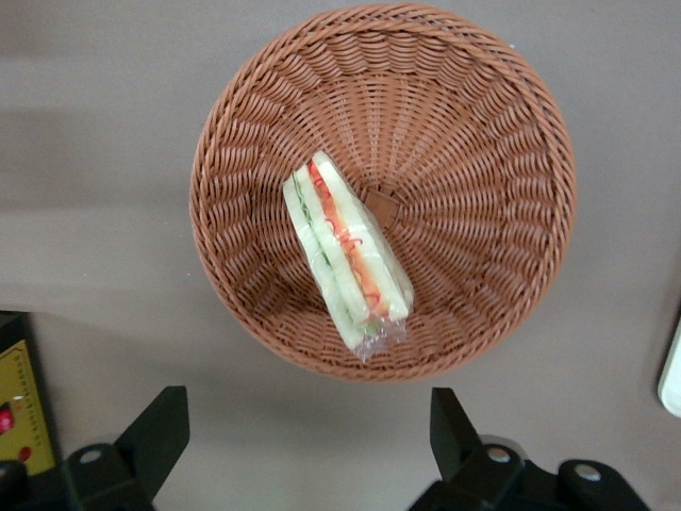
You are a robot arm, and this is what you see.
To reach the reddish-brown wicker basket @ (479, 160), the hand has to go right.
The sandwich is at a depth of 0.283 m.
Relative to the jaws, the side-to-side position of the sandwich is 0.015 m to the right.
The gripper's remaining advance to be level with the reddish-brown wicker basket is 0.191 m.
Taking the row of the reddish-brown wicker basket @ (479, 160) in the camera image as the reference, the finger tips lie below it.
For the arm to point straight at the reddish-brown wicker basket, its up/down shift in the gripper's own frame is 0.104 m up.
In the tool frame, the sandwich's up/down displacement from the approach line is 0.039 m up.
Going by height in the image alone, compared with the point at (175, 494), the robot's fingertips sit higher.
